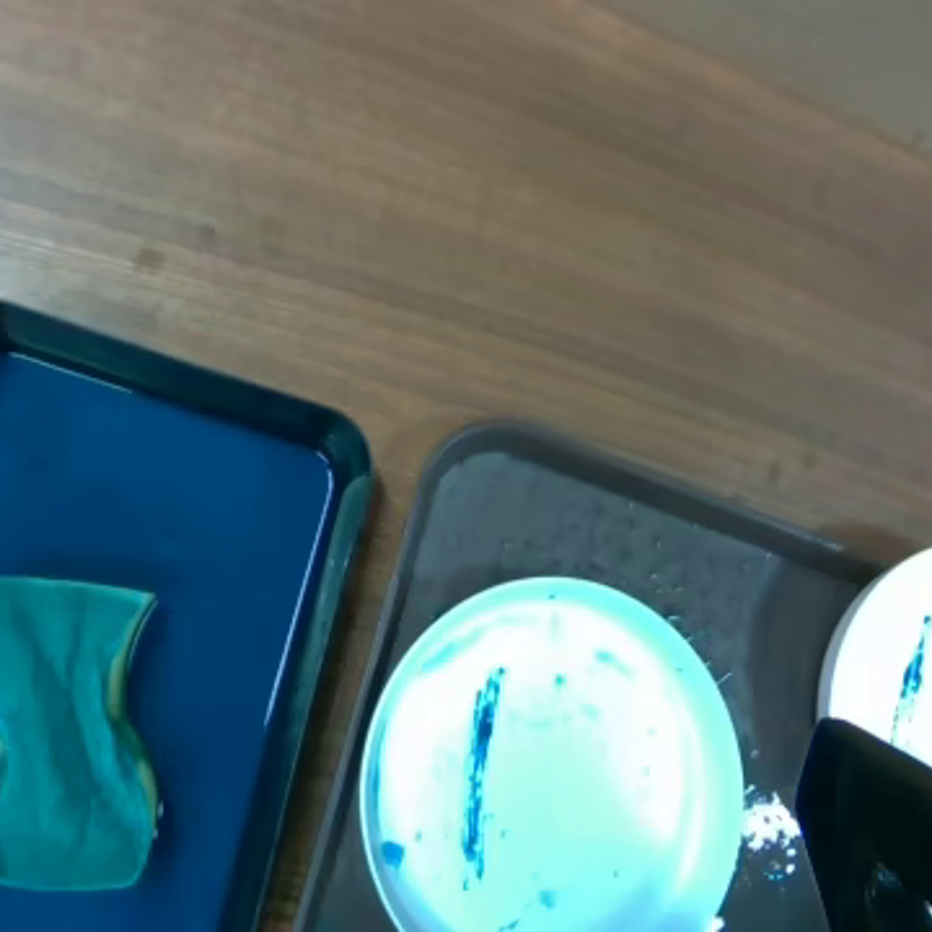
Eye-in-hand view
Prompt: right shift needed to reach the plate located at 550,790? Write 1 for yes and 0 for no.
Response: 1

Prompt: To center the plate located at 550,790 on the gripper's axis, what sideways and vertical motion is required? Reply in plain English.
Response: To line the gripper up with the plate located at 550,790 in its own frame, it should move 78 millimetres right and 233 millimetres down.

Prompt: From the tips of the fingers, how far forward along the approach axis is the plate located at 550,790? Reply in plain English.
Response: The forward distance from the fingertips along the gripper's axis to the plate located at 550,790 is 213 millimetres.

